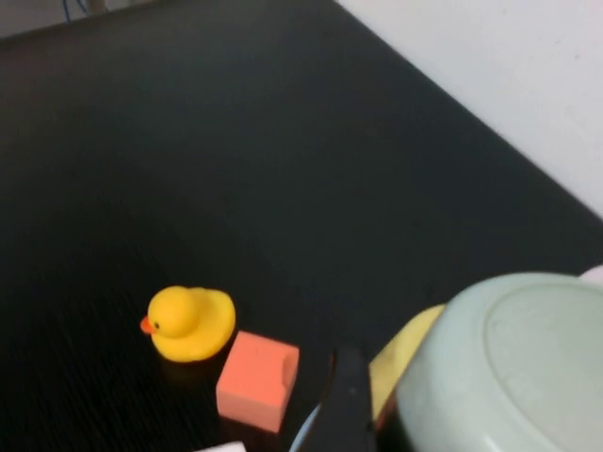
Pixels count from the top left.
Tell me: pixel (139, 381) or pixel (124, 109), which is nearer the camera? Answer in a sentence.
Pixel (139, 381) is closest.
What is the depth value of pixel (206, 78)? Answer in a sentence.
That's 464 mm.
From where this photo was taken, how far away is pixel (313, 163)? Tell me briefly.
Estimated at 414 mm.
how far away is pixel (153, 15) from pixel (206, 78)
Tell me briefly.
About 100 mm, straight-line.
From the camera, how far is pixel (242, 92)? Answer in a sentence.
I'd estimate 456 mm.
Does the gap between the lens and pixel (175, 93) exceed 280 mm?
Yes
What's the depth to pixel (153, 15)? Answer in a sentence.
Pixel (153, 15) sits about 511 mm away.
